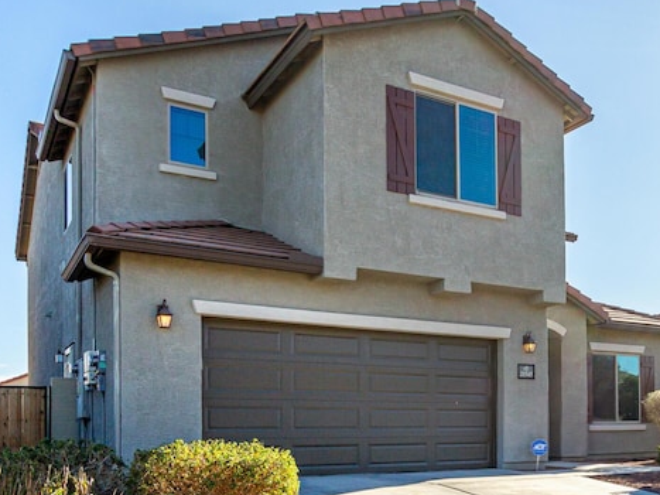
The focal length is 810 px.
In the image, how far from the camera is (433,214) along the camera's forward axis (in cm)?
1226

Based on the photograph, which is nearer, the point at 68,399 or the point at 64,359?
the point at 68,399

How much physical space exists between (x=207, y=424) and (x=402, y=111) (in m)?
5.31

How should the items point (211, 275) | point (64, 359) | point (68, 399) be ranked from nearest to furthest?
point (211, 275), point (68, 399), point (64, 359)

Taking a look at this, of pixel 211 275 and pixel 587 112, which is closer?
pixel 211 275

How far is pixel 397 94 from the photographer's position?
1210 centimetres

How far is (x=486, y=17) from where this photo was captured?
1310 centimetres

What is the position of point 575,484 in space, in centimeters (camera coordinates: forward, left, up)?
(1132, -341, -328)

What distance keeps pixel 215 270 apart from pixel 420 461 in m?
4.53

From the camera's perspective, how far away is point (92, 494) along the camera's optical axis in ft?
23.8

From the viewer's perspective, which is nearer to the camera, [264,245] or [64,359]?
[264,245]

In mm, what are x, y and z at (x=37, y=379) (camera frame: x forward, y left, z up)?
(20120, 7227, -3263)

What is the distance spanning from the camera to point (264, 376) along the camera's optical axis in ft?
36.3

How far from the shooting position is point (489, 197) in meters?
12.9

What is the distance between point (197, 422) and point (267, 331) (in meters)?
1.61

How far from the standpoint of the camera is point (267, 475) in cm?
735

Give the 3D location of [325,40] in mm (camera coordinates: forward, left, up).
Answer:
(11441, 60, 2920)

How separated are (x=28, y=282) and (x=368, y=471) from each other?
48.2ft

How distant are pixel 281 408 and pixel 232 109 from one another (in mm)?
5118

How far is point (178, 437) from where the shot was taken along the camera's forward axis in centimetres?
1016

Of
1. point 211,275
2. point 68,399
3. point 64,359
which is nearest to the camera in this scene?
point 211,275

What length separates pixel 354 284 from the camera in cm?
1187

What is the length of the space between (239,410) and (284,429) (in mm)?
742
